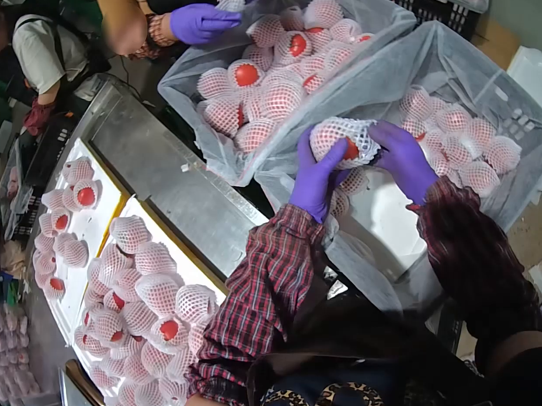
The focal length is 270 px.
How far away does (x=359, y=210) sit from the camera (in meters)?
0.623

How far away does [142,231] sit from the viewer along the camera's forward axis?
0.584 meters

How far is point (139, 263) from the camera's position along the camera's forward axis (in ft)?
1.673

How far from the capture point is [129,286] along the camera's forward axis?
0.523 meters

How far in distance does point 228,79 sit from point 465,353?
66.4 cm

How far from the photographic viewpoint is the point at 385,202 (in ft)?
2.003

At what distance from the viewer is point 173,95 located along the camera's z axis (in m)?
0.525

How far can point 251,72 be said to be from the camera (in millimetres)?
575

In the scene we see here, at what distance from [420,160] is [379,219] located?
12.71 inches

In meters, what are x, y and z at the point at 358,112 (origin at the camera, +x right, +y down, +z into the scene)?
(0.157, -0.172, 0.459)

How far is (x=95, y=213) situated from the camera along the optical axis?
0.701 meters

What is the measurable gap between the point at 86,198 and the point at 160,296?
1.459 ft

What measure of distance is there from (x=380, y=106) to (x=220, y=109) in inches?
12.71

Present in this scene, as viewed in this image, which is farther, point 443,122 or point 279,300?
point 443,122

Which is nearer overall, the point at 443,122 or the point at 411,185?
the point at 411,185

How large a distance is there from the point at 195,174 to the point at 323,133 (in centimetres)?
37.5

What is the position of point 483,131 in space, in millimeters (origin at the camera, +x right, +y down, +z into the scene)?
(455, -170, 436)

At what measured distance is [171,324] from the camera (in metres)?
0.489

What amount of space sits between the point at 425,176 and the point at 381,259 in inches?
12.89

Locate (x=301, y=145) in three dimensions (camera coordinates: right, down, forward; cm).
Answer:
(4.3, -8.5, 38.9)
